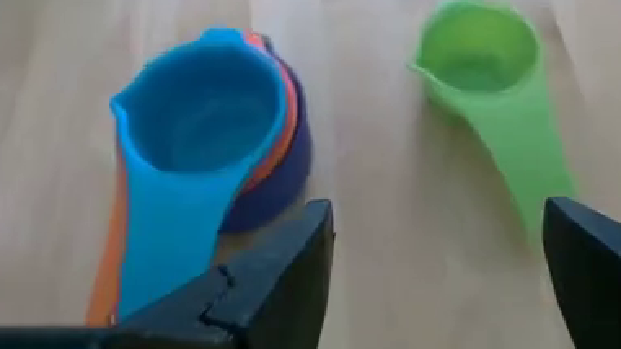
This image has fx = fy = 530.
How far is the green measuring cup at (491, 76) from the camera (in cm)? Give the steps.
Physical size ~ 12.0 cm
Edge pixels: (440, 6), (575, 193)
Apparent size = sqrt((575 - 440)**2 + (193 - 6)**2) = 231 px
Distance from the camera = focal length * physical size / apparent size = 530 * 12.0 / 231 = 27.5 cm
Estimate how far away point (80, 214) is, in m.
0.27
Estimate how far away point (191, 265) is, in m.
0.20
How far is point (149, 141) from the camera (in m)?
0.23
